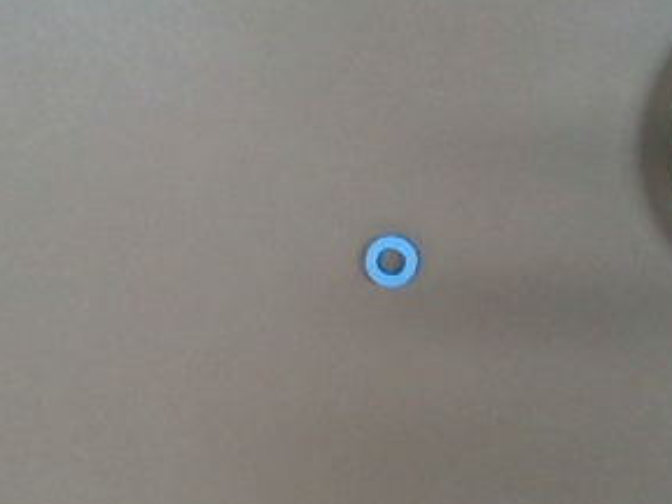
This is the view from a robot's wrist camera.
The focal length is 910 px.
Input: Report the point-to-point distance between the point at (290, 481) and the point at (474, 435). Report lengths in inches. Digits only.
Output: 5.0
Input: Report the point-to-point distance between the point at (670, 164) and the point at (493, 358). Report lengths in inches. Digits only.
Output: 6.5
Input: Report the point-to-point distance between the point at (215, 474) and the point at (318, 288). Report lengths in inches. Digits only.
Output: 5.8
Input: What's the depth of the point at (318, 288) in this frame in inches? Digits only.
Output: 23.1
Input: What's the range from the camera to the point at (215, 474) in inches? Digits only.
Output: 24.0
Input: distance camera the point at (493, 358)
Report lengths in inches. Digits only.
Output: 23.6
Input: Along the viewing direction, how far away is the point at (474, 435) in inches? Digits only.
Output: 24.0
